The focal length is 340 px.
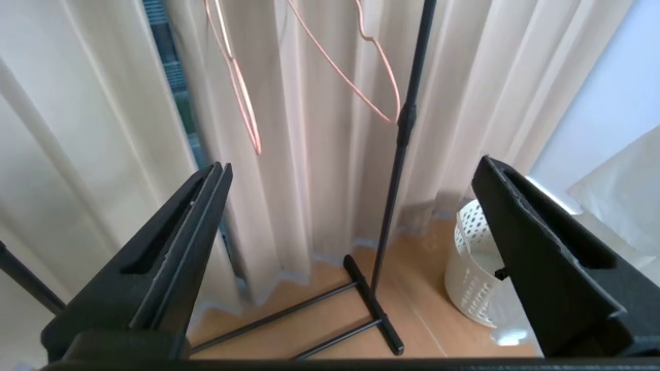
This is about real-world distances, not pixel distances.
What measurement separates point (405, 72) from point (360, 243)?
790mm

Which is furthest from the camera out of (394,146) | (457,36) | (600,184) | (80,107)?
(394,146)

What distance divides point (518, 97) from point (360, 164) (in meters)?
0.61

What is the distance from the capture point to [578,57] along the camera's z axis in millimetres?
1175

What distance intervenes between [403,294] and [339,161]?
630mm

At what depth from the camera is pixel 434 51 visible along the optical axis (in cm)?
85.1

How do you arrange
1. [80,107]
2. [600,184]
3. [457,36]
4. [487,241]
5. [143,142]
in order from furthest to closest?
[487,241] > [457,36] > [143,142] > [80,107] > [600,184]

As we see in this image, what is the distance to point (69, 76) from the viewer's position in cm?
58.3

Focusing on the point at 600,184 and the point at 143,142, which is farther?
the point at 143,142

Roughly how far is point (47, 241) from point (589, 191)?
1.10m

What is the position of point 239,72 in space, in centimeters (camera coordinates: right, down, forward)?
(-18.9, -24.5, 73.6)

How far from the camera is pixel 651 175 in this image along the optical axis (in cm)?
44.8

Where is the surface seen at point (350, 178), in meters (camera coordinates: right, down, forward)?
(0.075, -0.018, 1.047)

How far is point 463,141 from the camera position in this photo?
1.23 metres

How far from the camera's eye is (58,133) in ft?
1.99

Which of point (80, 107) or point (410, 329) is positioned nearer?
point (80, 107)

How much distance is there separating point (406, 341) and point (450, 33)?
0.99 metres

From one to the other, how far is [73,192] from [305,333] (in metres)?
0.84

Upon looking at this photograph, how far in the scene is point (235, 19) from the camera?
0.65 m

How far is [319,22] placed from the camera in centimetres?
72.9

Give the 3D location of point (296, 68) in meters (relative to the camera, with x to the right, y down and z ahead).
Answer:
(-0.067, -0.263, 0.763)

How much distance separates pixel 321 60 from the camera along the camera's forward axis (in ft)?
2.60

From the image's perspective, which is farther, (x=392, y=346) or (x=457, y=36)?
(x=392, y=346)
